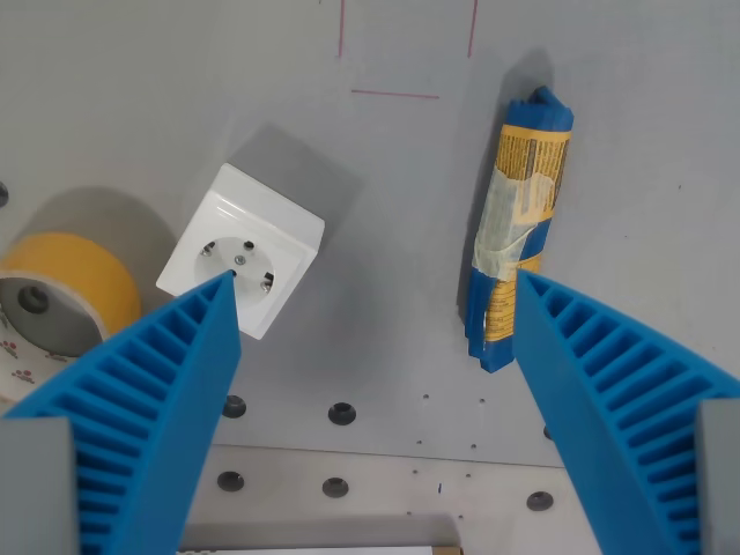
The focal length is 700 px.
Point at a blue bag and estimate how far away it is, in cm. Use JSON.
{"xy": [520, 219], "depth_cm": 35.8}
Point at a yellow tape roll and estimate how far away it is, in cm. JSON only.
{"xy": [64, 289], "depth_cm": 35.4}
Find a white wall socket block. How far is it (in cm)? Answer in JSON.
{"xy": [241, 249], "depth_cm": 36.1}
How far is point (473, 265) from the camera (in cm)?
38.6
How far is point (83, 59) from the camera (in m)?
0.353
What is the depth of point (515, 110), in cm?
34.8
